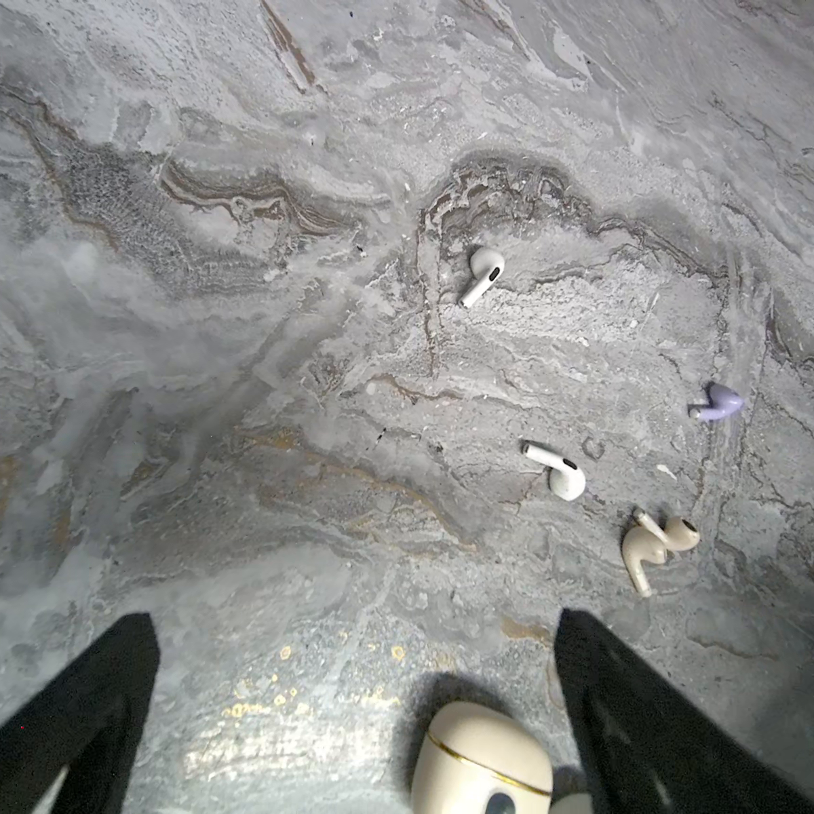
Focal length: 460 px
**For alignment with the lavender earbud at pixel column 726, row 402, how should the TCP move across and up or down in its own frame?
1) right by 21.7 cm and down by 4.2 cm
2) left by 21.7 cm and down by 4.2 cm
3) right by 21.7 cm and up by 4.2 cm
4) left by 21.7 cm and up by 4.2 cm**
1

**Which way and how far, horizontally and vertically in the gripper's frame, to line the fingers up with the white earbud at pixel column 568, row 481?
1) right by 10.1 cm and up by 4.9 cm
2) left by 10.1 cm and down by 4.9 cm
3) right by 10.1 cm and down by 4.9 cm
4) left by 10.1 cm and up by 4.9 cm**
3

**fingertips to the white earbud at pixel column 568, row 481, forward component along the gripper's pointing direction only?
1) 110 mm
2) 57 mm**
1

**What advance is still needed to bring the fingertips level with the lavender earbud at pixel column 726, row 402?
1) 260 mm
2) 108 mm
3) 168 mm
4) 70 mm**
3

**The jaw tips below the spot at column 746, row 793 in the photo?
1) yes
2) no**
2

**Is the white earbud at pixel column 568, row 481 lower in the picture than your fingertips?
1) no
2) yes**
1

